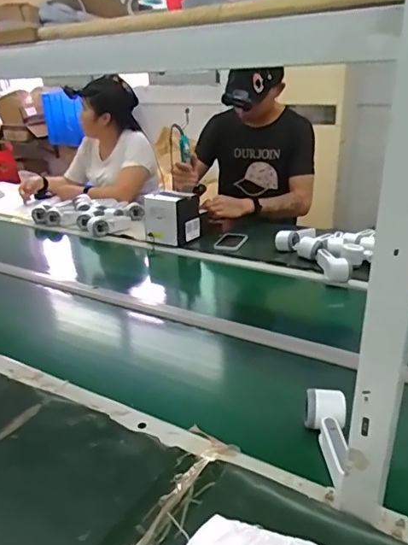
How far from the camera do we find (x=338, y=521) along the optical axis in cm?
53.3

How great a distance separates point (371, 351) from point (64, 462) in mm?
441

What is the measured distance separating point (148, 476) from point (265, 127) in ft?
4.67

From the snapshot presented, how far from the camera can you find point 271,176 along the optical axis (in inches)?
70.69

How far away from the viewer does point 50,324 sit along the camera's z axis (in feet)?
7.30

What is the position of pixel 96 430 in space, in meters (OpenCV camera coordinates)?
(-0.162, 0.237, 0.707)

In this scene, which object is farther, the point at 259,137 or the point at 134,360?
the point at 134,360

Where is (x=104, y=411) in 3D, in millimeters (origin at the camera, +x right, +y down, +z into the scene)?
(-161, 224, 763)

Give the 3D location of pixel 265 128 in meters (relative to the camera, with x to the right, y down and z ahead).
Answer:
(0.221, -0.511, 1.781)

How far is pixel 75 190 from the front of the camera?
2025mm

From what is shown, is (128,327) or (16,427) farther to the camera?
(128,327)

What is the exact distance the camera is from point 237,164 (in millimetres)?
1814

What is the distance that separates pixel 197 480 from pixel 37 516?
0.660 feet

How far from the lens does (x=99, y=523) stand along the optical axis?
556 mm

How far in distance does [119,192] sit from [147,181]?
0.15 metres

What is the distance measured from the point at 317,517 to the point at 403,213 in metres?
0.35

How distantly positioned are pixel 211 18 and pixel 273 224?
1.29 meters

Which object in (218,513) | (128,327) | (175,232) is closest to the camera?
(218,513)

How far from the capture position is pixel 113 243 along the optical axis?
1.63 metres

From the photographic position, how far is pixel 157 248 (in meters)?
1.50

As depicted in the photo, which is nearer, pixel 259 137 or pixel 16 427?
pixel 16 427

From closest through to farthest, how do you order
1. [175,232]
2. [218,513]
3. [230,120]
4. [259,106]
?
[218,513] → [175,232] → [259,106] → [230,120]

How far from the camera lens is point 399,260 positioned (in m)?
0.43
